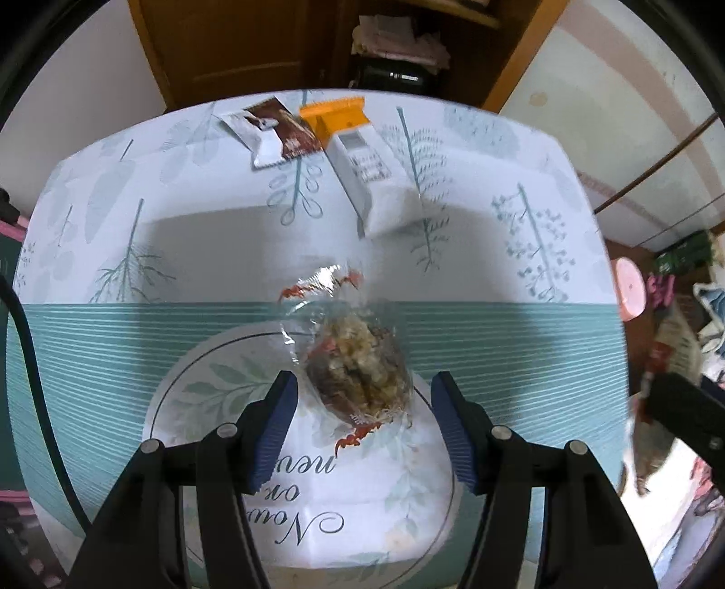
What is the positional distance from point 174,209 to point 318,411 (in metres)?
0.17

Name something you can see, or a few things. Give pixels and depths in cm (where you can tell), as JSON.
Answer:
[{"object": "printed plate", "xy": [204, 399], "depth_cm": 13.4}, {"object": "brown packet", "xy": [277, 132], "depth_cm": 16.2}, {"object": "clear-wrapped snack", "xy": [358, 369]}, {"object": "orange-and-white packet", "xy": [358, 159], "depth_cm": 15.1}]

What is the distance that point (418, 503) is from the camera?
0.13 m

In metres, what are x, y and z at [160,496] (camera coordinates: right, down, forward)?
(-0.050, 0.047, 0.043)

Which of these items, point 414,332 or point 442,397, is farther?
point 414,332

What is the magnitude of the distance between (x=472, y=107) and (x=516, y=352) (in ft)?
2.20

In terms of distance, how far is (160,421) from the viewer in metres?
0.13

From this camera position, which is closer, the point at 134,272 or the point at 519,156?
the point at 134,272

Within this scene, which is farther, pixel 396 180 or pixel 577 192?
pixel 577 192

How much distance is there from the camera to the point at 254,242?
157 millimetres

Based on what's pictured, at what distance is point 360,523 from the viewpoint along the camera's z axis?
4.98 inches

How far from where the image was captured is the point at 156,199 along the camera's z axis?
0.514 feet

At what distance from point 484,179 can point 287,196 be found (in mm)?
151

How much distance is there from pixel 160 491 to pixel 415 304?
0.15 metres

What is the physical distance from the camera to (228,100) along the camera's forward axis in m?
0.19

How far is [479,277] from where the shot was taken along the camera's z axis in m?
0.17

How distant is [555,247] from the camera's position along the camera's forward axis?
0.18 meters

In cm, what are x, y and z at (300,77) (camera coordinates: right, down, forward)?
(-26.9, -102.9, 91.2)
